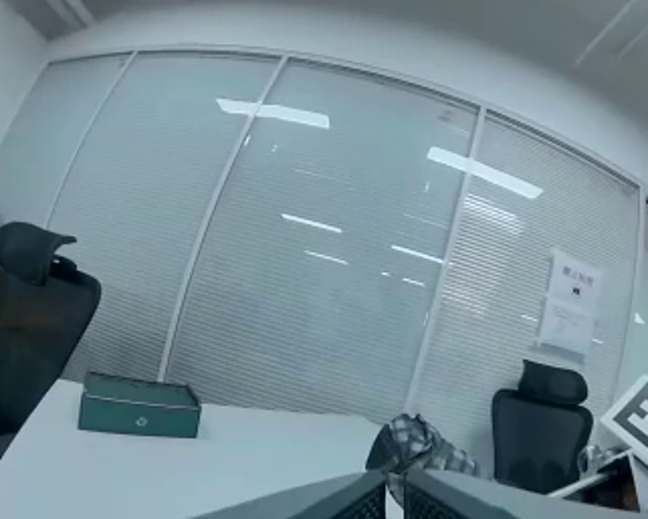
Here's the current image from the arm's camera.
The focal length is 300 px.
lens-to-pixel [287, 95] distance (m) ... 1.55
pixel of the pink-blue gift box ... pink-blue gift box not found
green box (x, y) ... [140, 404]
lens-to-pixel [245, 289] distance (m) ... 1.32
